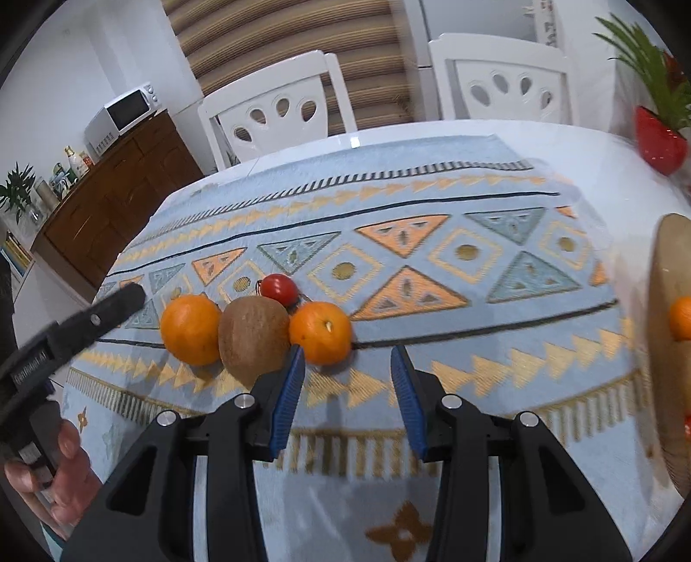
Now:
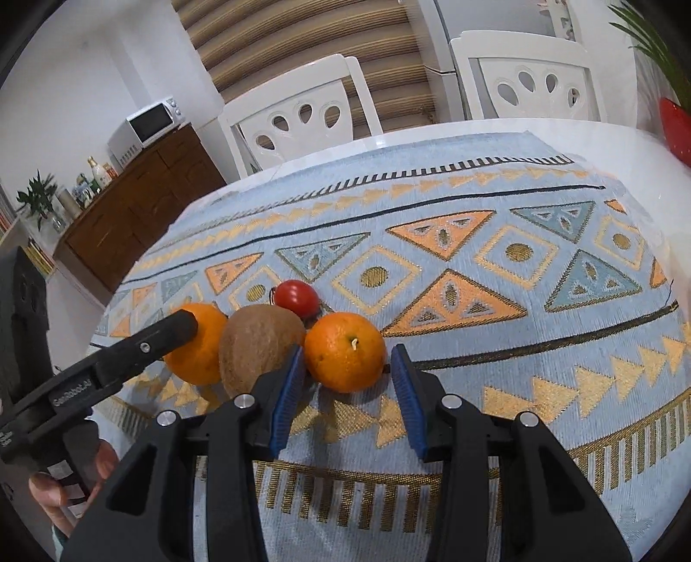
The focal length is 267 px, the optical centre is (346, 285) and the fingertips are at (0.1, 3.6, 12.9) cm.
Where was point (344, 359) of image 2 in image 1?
[320, 339]
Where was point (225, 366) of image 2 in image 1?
[225, 347]
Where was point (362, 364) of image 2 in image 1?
[335, 343]
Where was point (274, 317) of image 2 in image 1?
[264, 306]
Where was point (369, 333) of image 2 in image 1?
[339, 318]
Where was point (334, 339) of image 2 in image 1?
[312, 323]
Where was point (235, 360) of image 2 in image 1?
[234, 341]
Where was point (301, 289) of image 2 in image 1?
[283, 281]
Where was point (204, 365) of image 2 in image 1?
[200, 347]
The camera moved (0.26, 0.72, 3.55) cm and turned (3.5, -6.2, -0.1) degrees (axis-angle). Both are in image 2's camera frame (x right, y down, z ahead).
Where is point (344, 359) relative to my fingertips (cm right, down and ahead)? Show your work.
In image 1: (320, 339)
Lens distortion: small
With the camera's turn undone = (320, 339) rotated by (-3.5, 6.2, 0.1) degrees = (349, 356)
Parallax in x = 349 − 344 = 5 px, too small to triangulate
Depth ≈ 11.5 cm
Right of the camera = (x − centre x) × depth / focal length = (344 − 346) × 11.5 / 267 = -0.1 cm
Down from the camera = (y − centre y) × depth / focal length = (359 − 285) × 11.5 / 267 = 3.2 cm
From the fingertips = (right, down, depth) − fingertips = (-0.1, 3.2, 11.5) − (0.1, 3.6, 12.9) = (-0.2, -0.4, -1.4) cm
Between the fingers? yes
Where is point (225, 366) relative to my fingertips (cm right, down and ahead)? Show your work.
In image 1: (225, 347)
Lens distortion: large, but it mostly cancels out here
With the camera's turn undone = (225, 347) rotated by (-3.5, 6.2, 0.1) degrees = (257, 361)
Parallax in x = 257 − 225 = 32 px
Pixels from centre = 257 − 346 = -89 px
Depth = (focal length × move right − pixels from centre × move ahead) / parallax = (267 × 0.26 − (-89) × 3.55) / 32 = (69.42 − (-315.95)) / 32 = 385.37 / 32 = 12.0 cm
Right of the camera ≈ -6.1 cm
Down from the camera ≈ 4.1 cm
From the fingertips = (right, down, depth) − fingertips = (-6.1, 4.1, 12.0) − (0.1, 3.6, 12.9) = (-6.2, 0.5, -0.9) cm
Between the fingers? no
